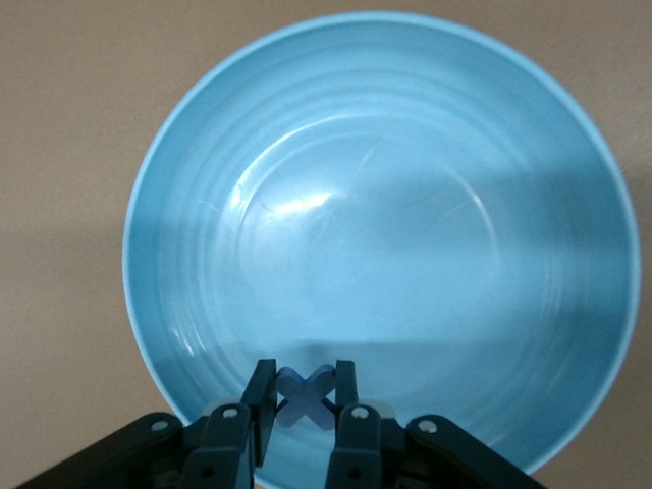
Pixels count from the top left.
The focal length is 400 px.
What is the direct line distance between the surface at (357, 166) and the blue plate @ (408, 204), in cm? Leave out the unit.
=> 2.7
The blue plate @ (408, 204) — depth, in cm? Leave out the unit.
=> 16.7
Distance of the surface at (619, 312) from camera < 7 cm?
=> No
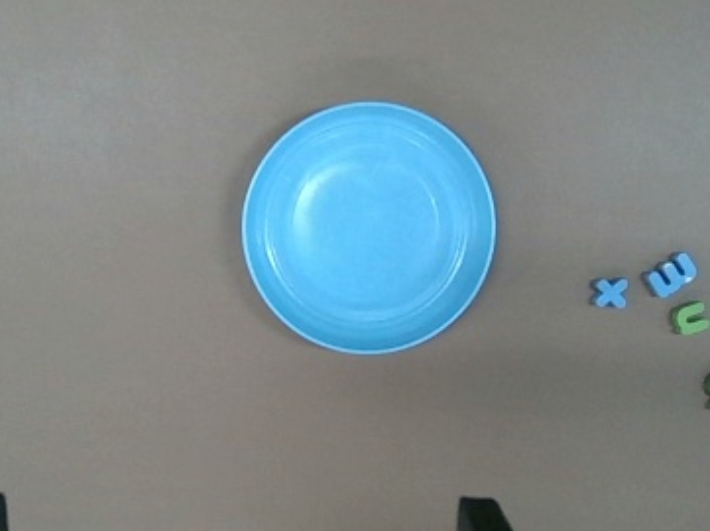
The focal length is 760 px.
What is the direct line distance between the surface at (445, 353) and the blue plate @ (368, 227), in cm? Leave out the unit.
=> 12.5
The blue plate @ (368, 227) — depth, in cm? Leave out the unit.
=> 62.6
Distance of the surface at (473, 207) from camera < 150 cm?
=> Yes
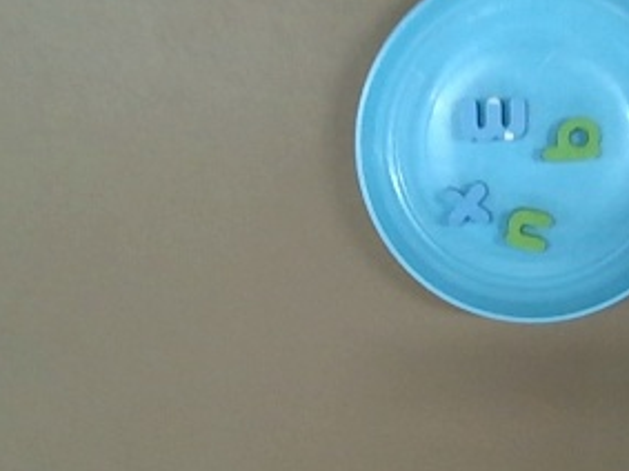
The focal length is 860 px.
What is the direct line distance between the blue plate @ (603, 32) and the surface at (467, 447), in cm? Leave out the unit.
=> 26.0
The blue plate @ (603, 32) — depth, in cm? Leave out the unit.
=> 47.1
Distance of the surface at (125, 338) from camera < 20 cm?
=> No
